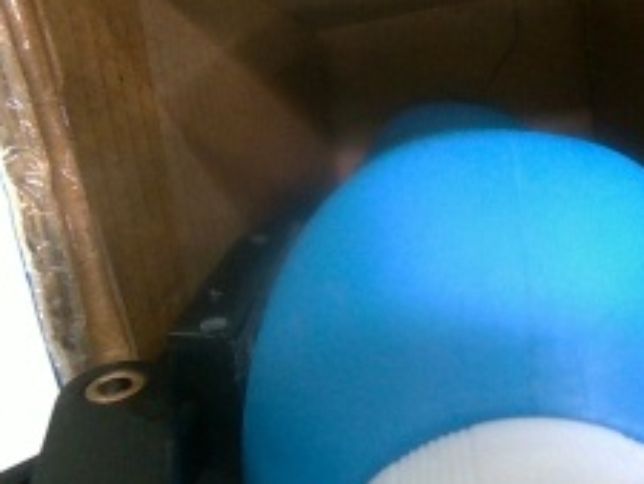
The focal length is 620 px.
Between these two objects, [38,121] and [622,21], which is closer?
[38,121]

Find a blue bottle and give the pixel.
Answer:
(505, 313)

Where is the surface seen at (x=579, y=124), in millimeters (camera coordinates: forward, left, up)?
(204, -89, 41)

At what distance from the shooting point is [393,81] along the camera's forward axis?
0.215 m

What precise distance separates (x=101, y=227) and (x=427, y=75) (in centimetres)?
16.2

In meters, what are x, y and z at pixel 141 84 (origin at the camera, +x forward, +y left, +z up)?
(0.087, 0.024, 0.021)

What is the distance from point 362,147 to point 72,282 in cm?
16.2

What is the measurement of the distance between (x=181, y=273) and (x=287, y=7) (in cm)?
10.4

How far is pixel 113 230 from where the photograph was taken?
7.7cm

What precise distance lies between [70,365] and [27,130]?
2.4 centimetres

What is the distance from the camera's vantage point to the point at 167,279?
7.8cm

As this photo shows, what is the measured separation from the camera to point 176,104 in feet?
0.319

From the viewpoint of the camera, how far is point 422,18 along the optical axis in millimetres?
209

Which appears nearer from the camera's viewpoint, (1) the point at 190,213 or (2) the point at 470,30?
(1) the point at 190,213

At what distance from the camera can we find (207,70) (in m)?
0.110

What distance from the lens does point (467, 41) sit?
207 millimetres

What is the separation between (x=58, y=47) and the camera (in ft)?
0.229

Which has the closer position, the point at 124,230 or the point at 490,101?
the point at 124,230
